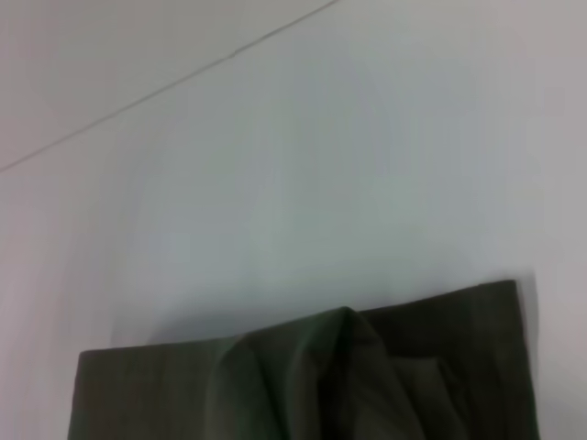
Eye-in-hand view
| depth order point (545,300) vs point (10,334) - farther | Point (10,334). |
| depth order point (434,192) vs point (100,318) - farther | Point (100,318). |
| depth order point (511,229) vs point (243,258) - farther | Point (243,258). |
| point (160,149) depth | 40.6 cm. |
| dist point (511,229) to point (10,334) | 41.7 cm. |
